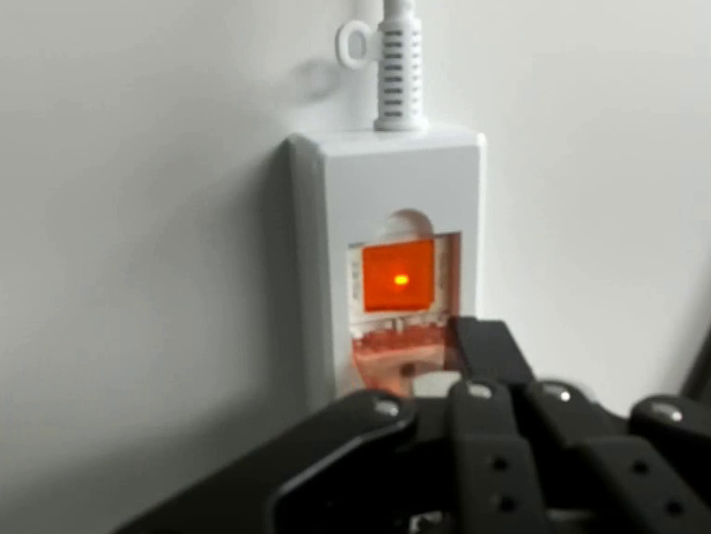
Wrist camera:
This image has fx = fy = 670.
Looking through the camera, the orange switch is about 19cm away.
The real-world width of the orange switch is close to 2cm.
